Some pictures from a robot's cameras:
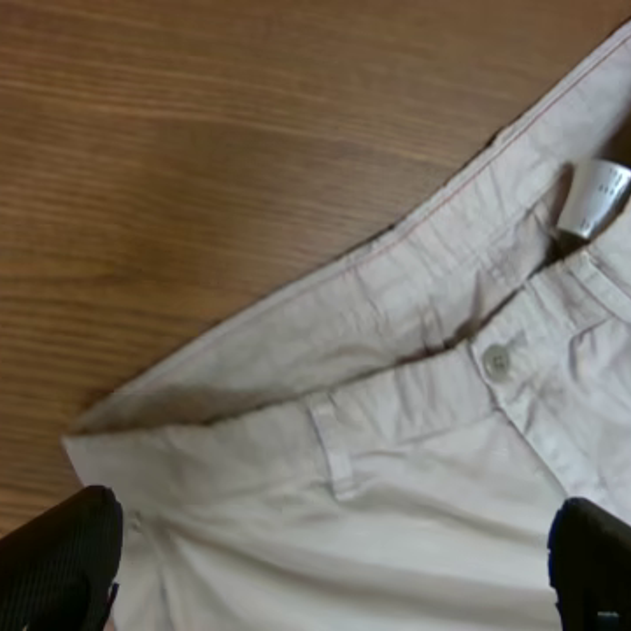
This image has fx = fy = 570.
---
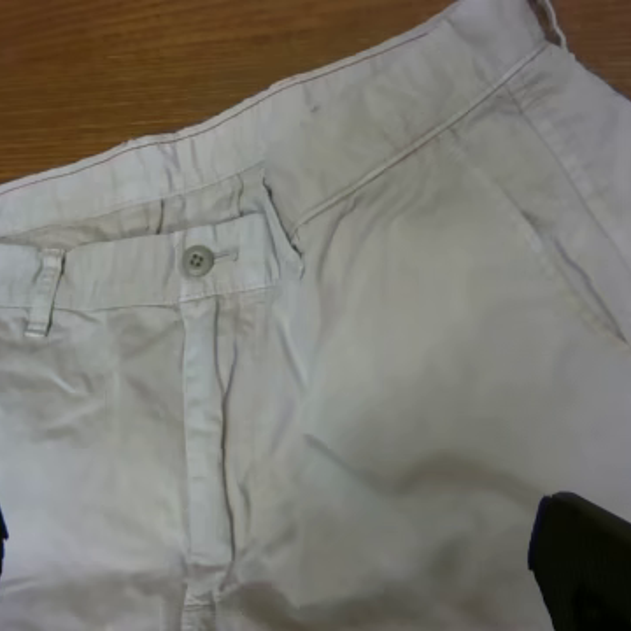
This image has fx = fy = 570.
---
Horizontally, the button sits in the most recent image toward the left.
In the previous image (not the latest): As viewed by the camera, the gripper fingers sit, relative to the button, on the left.
